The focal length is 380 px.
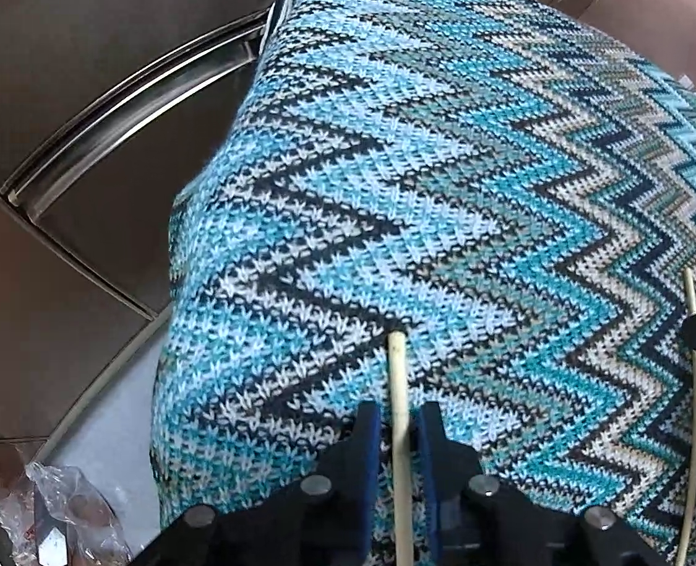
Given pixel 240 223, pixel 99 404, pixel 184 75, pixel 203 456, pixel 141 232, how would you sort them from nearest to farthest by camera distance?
pixel 203 456, pixel 240 223, pixel 184 75, pixel 141 232, pixel 99 404

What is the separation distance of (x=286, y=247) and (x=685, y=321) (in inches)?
8.04

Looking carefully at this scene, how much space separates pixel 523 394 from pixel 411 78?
0.153 meters

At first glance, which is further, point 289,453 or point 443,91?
point 443,91

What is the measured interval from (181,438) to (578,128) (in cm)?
24.4

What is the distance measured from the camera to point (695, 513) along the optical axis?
0.377 ft

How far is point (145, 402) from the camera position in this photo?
1.741ft

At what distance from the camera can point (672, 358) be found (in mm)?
143

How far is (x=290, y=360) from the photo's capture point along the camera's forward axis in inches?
4.72

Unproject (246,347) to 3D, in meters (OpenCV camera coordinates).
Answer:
(-0.033, 0.020, 0.119)

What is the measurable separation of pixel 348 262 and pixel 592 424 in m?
0.121

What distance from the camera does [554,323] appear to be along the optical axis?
0.139 meters

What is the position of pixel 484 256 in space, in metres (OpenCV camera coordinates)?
(0.053, -0.011, 0.143)

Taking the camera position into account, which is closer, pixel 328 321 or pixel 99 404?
pixel 328 321

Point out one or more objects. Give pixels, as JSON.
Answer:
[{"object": "crumpled clear plastic bag", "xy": [59, 527]}]

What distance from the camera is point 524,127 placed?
170 millimetres

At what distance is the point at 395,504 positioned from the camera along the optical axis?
109 mm

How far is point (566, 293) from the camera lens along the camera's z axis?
5.67 inches
